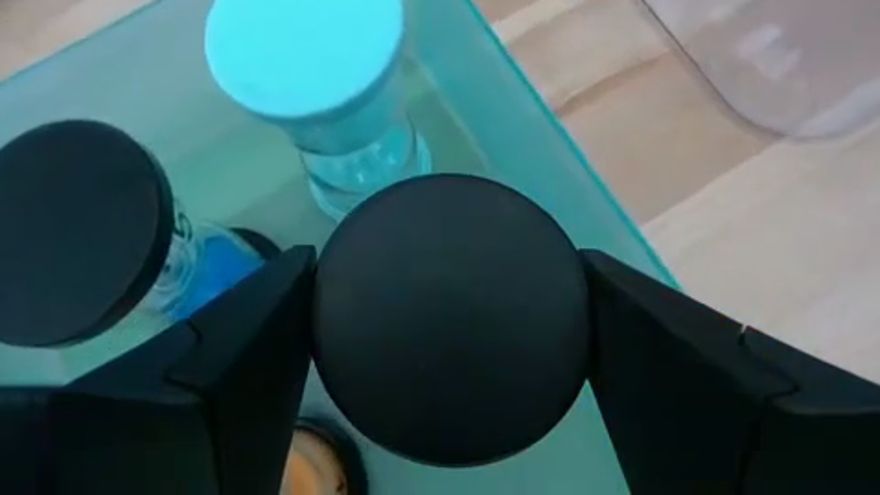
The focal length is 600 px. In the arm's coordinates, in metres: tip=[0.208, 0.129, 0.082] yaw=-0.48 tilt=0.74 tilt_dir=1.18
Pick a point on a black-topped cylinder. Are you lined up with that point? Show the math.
Black-topped cylinder: pixel (446, 321)
Spot straight below the gripper: (441, 273)
Error right in the image: about 0.000 m
Error up in the image: about -0.011 m
Image right, in the arm's axes = (cos(yaw), sin(yaw)) = (cos(-0.48), sin(-0.48)) = (0.887, -0.462)
Image up, in the arm's axes = (-sin(yaw), cos(yaw)) = (0.462, 0.887)
Move = error right * image right + error up * image up = 0.000 * (0.887, -0.462) + (-0.011) * (0.462, 0.887) = (-0.005, -0.010) m
Target = tip + move = (0.208, 0.129) + (-0.005, -0.010) = (0.203, 0.119) m
Length of the move = sqrt((-0.005)^2 + (-0.010)^2) = 0.011 m
Lined up (within 0.02 m)? 0.011 < 0.02, so yes
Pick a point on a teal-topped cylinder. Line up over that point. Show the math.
Teal-topped cylinder: pixel (304, 26)
Spot straight below the gripper: (441, 273)
Error right in the image: about -0.026 m
Error up in the image: about 0.053 m
Image right, in the arm's axes = (cos(yaw), sin(yaw)) = (cos(-0.48), sin(-0.48)) = (0.887, -0.462)
Image up, in the arm's axes = (-sin(yaw), cos(yaw)) = (0.462, 0.887)
Move = error right * image right + error up * image up = -0.026 * (0.887, -0.462) + 0.053 * (0.462, 0.887) = (0.001, 0.059) m
Target = tip + move = (0.208, 0.129) + (0.001, 0.059) = (0.209, 0.188) m
Length of the move = sqrt(0.001^2 + 0.059^2) = 0.059 m
Lined up to begin with (within 0.02 m)? 0.059 >= 0.02, so no
